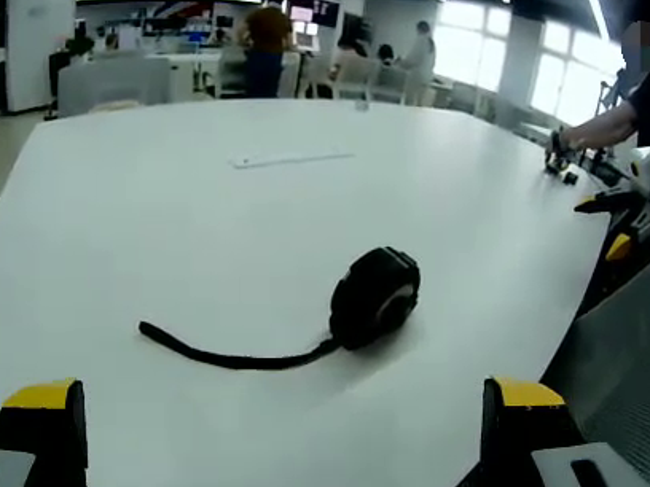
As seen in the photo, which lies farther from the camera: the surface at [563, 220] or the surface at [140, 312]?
the surface at [563, 220]

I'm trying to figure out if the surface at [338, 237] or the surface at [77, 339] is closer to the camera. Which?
the surface at [77, 339]

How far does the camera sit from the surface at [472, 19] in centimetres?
450.2cm

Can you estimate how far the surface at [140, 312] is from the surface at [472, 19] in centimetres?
637.4cm

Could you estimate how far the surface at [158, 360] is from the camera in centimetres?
25.2cm

